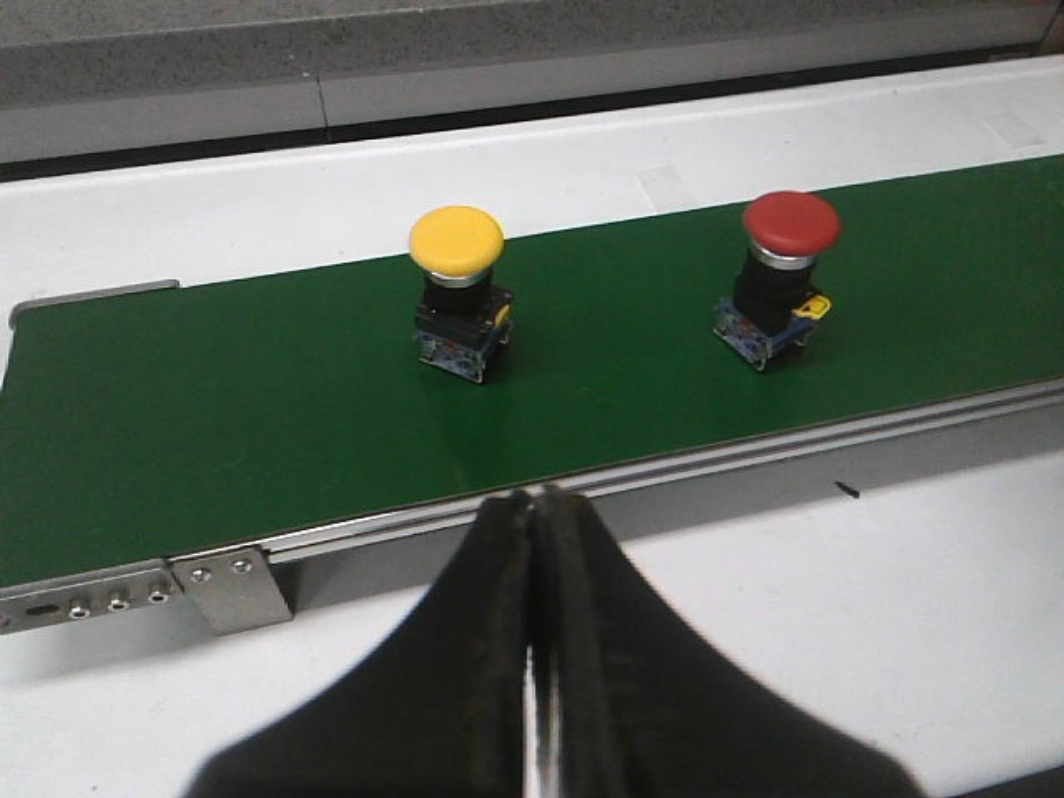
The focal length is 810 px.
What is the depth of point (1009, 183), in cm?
46.6
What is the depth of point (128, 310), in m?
0.397
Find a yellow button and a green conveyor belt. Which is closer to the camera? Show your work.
Yellow button: at (456, 240), depth ≈ 32.4 cm
Green conveyor belt: at (187, 419), depth ≈ 35.7 cm
Compare the depths: 32.4 < 35.7
Closer to the camera: yellow button
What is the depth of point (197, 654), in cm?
36.3
